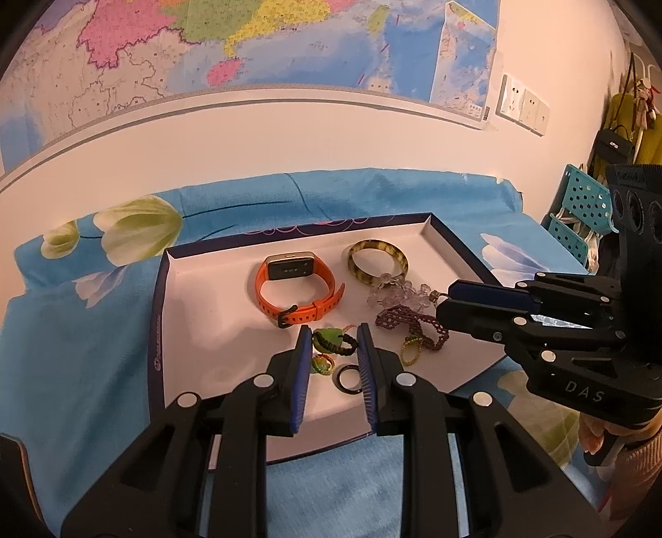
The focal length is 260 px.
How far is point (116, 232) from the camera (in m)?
0.223
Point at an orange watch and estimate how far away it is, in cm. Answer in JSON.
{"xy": [295, 264], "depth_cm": 21.9}
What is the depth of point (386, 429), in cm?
6.7
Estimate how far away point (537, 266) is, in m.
0.297
